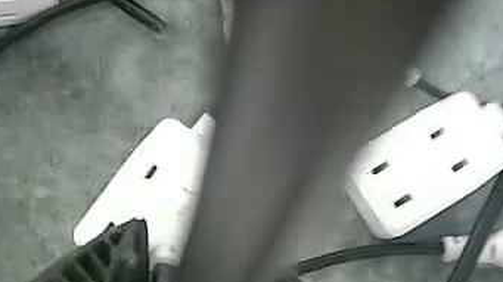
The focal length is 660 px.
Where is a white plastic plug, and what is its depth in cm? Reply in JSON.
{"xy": [437, 155], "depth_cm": 21.8}
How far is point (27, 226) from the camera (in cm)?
22.1
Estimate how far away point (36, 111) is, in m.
0.229
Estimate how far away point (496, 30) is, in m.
0.236
